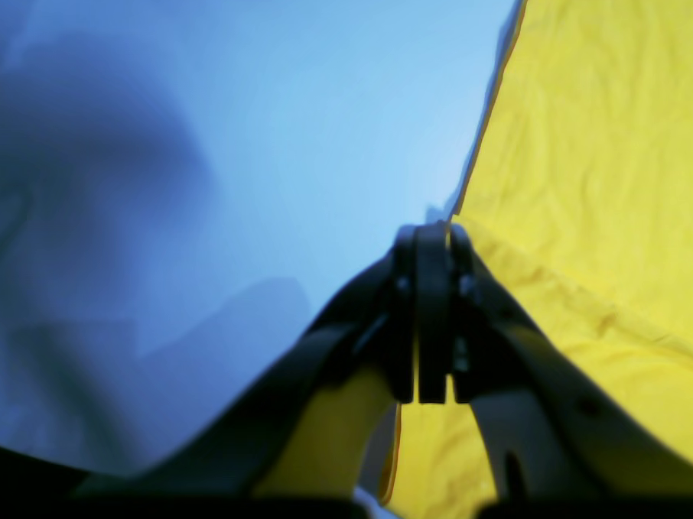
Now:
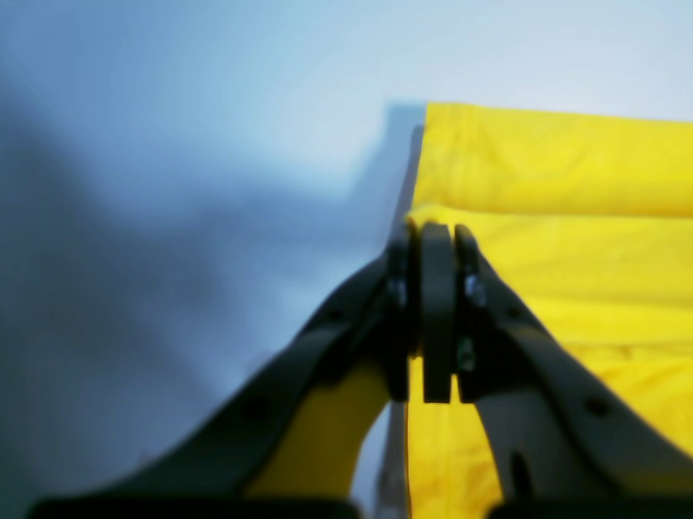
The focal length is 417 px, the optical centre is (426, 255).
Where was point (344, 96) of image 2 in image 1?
[455, 19]
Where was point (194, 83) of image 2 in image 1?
out of view
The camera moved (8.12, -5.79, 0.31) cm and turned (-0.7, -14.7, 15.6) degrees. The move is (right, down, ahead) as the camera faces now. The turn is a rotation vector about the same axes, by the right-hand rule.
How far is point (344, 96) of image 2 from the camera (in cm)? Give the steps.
Same point in image 1: (455, 19)
Lens distortion: small
With the camera's turn undone = (455, 19) rotated by (0.7, 14.7, -15.6) degrees = (496, -9)
Shift in x = 496 - 344 = 152 px
Pixels from centre = 496 - 426 = 70 px
Depth = (focal length · move right - pixels from centre · move ahead) / shift = (417 · 8.12 - 70 · 0.31) / 152 = (3386.04 - 21.7) / 152 = 3364.34 / 152 = 22.1 cm
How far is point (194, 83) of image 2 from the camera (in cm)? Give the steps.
Same point in image 1: out of view, so can't triangulate
Depth ≈ 22.8 cm
